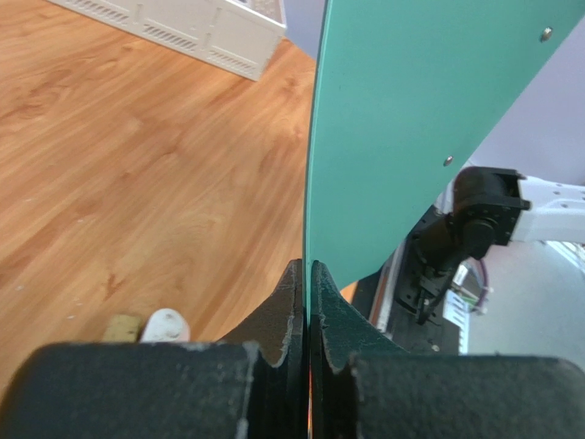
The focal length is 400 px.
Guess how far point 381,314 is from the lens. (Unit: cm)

43.7cm

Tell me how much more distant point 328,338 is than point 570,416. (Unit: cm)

4.9cm

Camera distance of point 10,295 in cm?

28.4cm

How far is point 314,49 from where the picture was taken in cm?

70.9cm

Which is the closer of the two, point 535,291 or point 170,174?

Point 170,174

